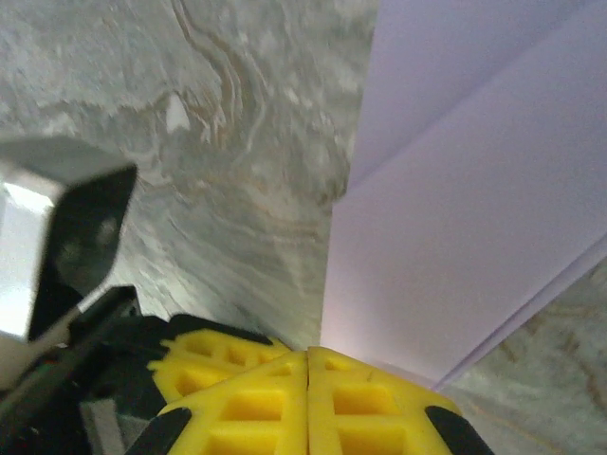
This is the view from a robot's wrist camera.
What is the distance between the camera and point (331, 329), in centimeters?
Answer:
The depth is 12.7 cm.
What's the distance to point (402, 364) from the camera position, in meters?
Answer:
I'd estimate 0.109 m.
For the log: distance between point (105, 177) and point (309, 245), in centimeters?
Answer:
~6.6 cm
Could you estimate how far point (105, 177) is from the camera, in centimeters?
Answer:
Its depth is about 9.2 cm.
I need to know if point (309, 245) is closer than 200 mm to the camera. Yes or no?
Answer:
Yes.
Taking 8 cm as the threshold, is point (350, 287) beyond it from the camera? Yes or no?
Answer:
Yes.
